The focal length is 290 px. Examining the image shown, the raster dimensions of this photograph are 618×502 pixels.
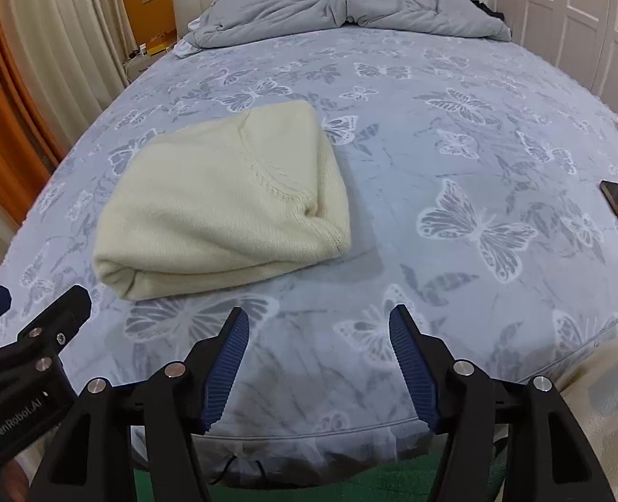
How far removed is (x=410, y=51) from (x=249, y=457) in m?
0.913

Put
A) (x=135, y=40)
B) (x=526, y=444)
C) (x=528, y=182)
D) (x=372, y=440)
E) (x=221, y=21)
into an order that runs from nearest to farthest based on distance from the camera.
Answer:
(x=526, y=444), (x=372, y=440), (x=528, y=182), (x=221, y=21), (x=135, y=40)

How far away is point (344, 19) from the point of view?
0.845 meters

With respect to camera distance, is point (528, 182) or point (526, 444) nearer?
point (526, 444)

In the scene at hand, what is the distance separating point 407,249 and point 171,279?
21.5 cm

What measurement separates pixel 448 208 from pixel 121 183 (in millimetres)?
341

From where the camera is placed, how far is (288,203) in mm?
229

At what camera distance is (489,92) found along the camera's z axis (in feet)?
1.469

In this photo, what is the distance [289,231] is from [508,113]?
1.600 feet

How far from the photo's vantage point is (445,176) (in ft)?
1.005

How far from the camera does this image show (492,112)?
0.394m

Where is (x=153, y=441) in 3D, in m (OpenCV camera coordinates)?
(-0.038, 0.046, 0.050)

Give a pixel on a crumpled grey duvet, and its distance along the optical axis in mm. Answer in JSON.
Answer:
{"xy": [346, 5], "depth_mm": 788}

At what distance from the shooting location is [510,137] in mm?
344

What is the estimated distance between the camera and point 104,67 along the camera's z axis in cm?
121.2

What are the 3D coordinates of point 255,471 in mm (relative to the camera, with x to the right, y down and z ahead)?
(-50, 200, 201)

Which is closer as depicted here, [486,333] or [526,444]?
[526,444]

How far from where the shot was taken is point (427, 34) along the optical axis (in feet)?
2.605
